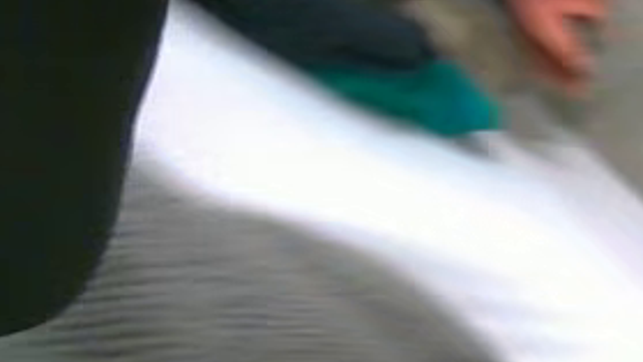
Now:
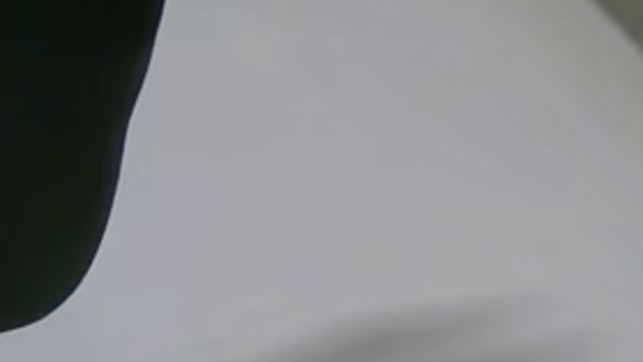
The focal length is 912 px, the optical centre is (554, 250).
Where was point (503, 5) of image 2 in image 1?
out of view
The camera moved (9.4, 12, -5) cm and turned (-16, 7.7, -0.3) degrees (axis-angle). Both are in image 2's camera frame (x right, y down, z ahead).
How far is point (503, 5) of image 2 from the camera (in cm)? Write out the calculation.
In image 1: out of view, so can't triangulate
Depth ≈ 57.6 cm
